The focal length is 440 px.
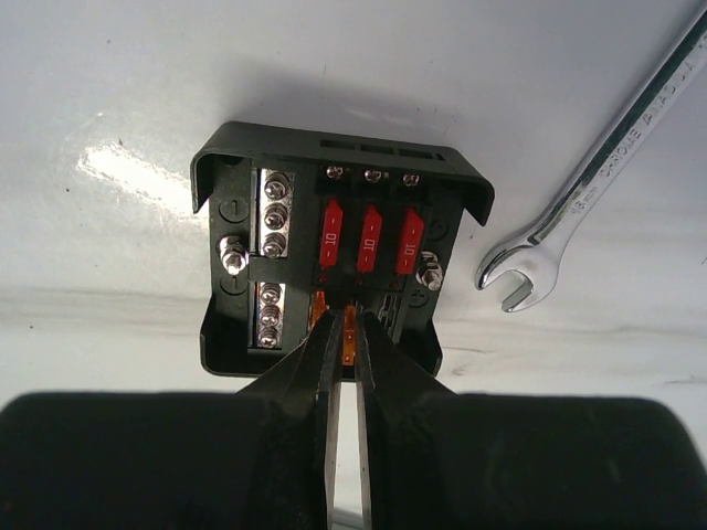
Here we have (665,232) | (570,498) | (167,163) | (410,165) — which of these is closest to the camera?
(570,498)

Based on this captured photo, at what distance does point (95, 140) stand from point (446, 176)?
11.9cm

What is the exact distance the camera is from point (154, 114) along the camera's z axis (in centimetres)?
14.4

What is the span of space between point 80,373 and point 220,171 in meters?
0.133

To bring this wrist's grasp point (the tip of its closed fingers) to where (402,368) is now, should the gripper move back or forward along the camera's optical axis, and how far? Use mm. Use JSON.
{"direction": "back", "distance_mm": 57}

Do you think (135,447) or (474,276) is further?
(474,276)

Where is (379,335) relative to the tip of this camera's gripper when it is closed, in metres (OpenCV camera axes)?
(0.012, 0.000, -0.033)

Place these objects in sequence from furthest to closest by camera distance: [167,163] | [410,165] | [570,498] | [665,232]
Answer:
[665,232], [167,163], [410,165], [570,498]

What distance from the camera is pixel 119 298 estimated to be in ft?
0.594

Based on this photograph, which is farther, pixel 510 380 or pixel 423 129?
pixel 510 380

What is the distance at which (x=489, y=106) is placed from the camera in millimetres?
151

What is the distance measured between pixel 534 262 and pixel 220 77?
13.9cm

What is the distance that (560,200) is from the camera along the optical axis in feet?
0.562

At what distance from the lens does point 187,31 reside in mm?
133

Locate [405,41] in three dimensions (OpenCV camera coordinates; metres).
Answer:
(0.016, -0.073, 0.139)

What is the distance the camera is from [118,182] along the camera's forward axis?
156mm

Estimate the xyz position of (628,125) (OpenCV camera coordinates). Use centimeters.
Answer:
(9.9, -5.2, 15.7)

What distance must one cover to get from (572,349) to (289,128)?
17.3 centimetres

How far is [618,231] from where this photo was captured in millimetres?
182

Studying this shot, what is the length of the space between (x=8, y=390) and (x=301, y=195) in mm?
182

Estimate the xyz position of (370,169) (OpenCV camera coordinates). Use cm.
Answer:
(0.4, -3.0, 13.0)

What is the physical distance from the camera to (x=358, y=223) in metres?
0.140

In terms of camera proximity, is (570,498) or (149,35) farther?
(149,35)

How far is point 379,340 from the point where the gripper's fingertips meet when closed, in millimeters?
40

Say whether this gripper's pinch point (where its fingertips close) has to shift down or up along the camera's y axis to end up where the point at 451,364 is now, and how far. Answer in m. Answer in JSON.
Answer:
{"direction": "down", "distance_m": 0.030}

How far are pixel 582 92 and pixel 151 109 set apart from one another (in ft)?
0.486

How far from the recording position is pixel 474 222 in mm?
175
